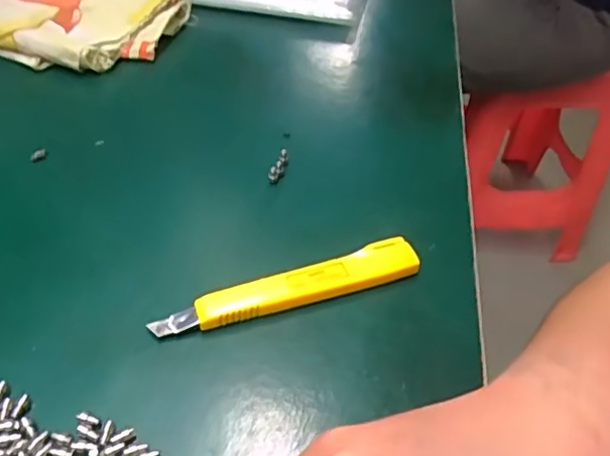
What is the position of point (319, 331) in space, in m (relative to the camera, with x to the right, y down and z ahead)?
(0.007, 0.049, 0.275)

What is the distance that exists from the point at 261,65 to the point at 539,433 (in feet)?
1.168

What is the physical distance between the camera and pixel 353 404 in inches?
9.98

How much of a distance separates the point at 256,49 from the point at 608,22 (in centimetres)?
70.8

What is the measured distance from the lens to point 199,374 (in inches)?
10.36

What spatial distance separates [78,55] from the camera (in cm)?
41.6

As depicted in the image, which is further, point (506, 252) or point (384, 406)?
point (506, 252)

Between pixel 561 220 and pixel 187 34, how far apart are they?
100.4 cm

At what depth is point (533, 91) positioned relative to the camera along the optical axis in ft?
3.311

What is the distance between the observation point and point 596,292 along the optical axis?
307mm

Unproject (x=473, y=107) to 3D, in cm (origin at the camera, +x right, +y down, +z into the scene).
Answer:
(29.4, -21.2, 102.5)

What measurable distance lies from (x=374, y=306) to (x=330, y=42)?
26.7 cm

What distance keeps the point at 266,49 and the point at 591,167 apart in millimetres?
943

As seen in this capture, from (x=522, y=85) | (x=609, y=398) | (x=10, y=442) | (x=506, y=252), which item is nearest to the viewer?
(x=609, y=398)

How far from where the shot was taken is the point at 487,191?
1.145 metres

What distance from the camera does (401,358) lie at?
268 millimetres

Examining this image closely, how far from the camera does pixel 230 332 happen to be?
27.5 cm

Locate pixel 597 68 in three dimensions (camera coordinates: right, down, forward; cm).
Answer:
(49.4, -26.9, 99.4)

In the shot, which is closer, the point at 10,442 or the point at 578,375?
the point at 578,375

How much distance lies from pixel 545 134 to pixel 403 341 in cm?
134.7

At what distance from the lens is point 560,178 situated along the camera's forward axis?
1590mm

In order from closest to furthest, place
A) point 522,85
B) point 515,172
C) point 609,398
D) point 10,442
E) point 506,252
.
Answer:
1. point 609,398
2. point 10,442
3. point 522,85
4. point 506,252
5. point 515,172

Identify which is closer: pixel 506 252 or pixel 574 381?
pixel 574 381
